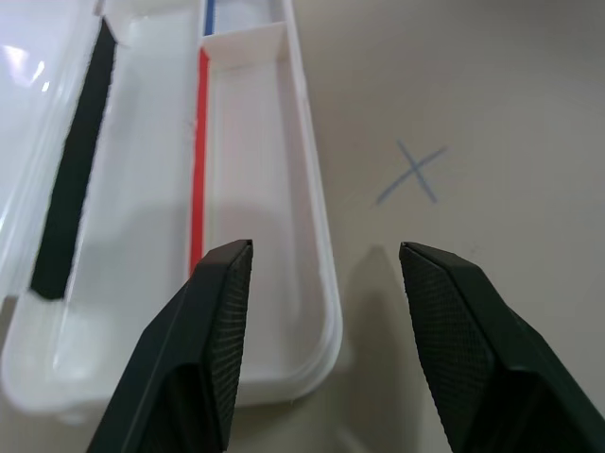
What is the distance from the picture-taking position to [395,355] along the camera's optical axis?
95 millimetres

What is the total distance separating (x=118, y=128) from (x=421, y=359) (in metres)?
0.139

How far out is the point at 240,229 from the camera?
12.3 cm

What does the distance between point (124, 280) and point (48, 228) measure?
0.029m

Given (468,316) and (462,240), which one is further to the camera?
(462,240)

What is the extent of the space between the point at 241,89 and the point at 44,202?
0.084 meters

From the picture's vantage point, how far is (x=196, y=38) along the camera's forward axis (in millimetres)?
171

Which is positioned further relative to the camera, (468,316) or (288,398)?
(288,398)

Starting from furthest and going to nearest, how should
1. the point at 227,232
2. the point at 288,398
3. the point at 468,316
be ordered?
the point at 227,232 > the point at 288,398 > the point at 468,316

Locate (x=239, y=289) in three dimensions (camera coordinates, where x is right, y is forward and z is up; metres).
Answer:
(-0.013, 0.080, -0.013)

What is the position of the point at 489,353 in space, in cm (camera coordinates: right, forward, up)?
(3.1, 6.1, -2.1)

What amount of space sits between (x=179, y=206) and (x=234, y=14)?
106 millimetres

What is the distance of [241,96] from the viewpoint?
0.499 feet

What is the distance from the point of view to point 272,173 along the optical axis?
13.2 centimetres

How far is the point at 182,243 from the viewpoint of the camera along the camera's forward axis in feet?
0.399

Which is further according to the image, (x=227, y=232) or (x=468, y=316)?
(x=227, y=232)

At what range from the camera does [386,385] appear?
9.2 cm

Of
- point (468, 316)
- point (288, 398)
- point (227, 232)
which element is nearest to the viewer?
point (468, 316)

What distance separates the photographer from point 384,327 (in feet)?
0.325

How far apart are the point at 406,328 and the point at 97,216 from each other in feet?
0.357

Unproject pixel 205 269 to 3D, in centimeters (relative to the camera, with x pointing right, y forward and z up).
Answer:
(-2.0, 7.6, -0.9)

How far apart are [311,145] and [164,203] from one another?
0.180 ft

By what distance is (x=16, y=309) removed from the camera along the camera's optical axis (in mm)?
105
